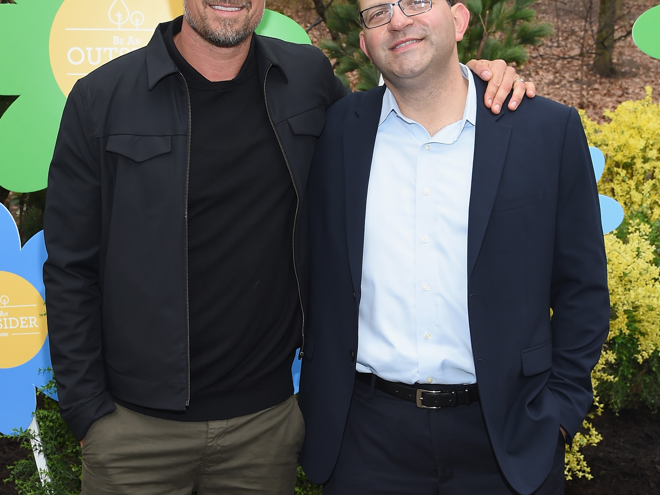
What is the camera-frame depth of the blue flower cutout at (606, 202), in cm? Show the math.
Edges: (596, 147), (610, 232)
Real size across the view ≈ 28.5 cm
Size in pixels = √((610 - 596)² + (232 - 147)²) = 86 px
Focal length ≈ 990 px
Depth = focal length × real size / size in pixels = 990 × 28.5 / 86 = 328.1 cm
